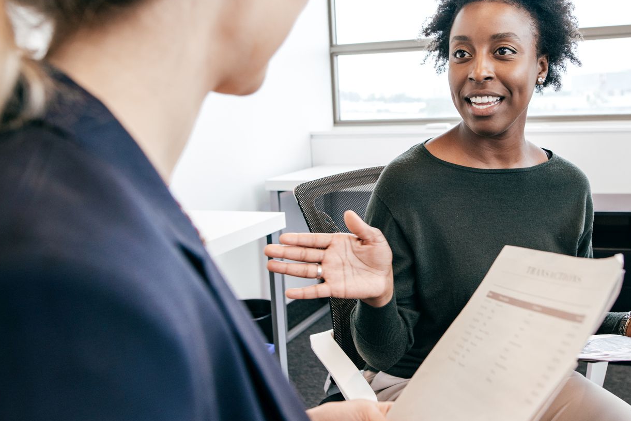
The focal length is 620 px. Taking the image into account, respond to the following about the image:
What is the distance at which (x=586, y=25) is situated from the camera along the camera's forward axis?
3.05m

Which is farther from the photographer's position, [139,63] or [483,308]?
[483,308]

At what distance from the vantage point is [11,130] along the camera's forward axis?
1.40 ft

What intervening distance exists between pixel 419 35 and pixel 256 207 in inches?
67.7

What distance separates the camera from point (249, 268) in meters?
3.05

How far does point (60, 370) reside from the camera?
0.36 meters

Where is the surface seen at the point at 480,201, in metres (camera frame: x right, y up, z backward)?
(0.33, 0.02, -1.21)

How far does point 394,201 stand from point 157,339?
894mm

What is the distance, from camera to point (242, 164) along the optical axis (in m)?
3.01

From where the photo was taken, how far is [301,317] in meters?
3.22

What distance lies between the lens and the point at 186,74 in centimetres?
53

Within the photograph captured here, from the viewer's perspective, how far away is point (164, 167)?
544 millimetres

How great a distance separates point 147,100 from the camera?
506 mm

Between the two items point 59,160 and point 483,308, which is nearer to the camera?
point 59,160

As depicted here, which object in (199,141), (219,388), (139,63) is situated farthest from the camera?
(199,141)

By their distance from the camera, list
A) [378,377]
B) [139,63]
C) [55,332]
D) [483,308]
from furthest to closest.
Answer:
[378,377] → [483,308] → [139,63] → [55,332]

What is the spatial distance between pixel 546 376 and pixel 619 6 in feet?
9.99

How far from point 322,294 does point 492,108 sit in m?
0.56

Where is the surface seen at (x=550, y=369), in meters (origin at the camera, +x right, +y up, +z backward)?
(0.20, -0.14, -0.51)

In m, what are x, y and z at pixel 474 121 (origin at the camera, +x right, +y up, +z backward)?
(0.34, 0.19, -1.26)

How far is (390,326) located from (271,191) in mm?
1990

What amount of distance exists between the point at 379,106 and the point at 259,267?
1293 millimetres

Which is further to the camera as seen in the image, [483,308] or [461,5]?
[461,5]
